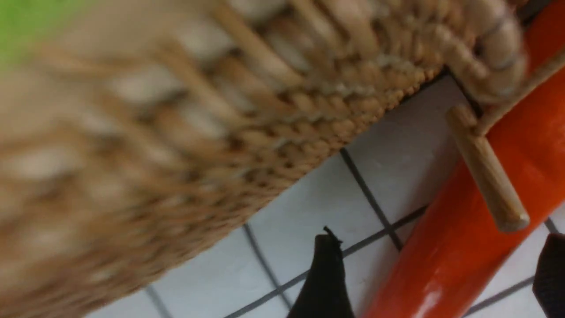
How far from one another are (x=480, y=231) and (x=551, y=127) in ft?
0.114

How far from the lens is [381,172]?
14.4cm

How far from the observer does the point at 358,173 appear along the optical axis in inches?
5.75

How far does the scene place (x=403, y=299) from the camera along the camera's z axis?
0.410 feet

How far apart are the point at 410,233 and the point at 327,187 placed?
33mm

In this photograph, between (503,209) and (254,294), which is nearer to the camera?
(503,209)

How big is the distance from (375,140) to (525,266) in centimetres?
6.0

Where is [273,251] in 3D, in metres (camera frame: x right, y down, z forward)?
(-0.004, 0.033, 0.152)

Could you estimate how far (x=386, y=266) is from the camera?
0.471 feet

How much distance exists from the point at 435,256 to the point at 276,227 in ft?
0.190

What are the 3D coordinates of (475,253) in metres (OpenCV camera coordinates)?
(0.056, 0.026, 0.117)

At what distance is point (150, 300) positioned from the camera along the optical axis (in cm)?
16.1

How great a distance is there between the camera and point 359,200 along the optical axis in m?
0.146

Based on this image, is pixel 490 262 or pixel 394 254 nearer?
pixel 490 262

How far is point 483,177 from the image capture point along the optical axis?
9.1cm

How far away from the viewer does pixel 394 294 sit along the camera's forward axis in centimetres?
12.8

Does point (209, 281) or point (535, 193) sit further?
point (209, 281)
